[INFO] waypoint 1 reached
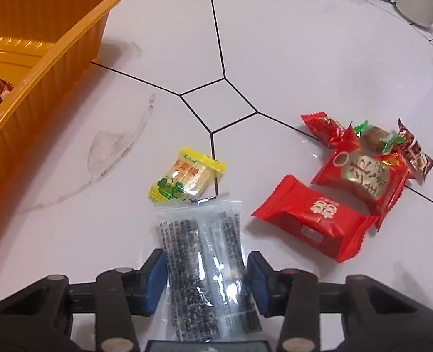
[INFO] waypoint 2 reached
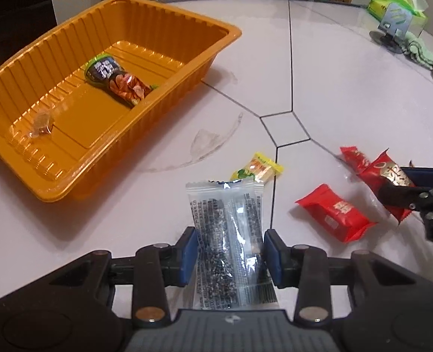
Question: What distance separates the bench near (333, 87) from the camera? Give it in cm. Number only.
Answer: 35.9

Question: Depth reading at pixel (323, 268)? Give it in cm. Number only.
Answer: 8.4

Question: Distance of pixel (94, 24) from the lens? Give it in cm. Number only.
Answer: 31.8

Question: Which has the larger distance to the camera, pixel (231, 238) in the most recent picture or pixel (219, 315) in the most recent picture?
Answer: pixel (231, 238) in the most recent picture

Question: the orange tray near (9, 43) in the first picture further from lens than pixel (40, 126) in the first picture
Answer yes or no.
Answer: yes

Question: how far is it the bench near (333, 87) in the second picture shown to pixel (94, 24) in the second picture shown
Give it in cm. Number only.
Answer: 35.0

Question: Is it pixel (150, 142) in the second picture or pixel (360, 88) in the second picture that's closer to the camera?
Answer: pixel (150, 142) in the second picture

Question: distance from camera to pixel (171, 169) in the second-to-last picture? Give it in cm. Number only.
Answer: 19.0

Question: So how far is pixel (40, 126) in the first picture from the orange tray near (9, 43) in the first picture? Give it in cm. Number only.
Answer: 14.7

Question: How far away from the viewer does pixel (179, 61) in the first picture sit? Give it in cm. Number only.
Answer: 26.3

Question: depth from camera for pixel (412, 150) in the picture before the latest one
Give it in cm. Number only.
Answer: 22.8

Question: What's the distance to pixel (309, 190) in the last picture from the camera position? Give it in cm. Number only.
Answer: 26.4

